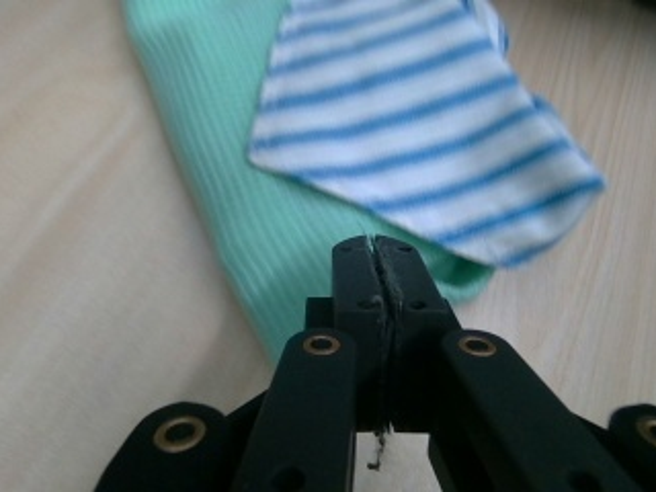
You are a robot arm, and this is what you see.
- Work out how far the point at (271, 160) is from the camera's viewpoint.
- 5.8 inches.
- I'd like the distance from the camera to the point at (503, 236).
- 5.8 inches.
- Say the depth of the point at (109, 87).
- 6.4 inches.
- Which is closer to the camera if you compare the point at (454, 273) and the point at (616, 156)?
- The point at (454, 273).
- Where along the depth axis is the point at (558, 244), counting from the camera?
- 6.5 inches.
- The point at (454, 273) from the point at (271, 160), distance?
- 2.8 inches.
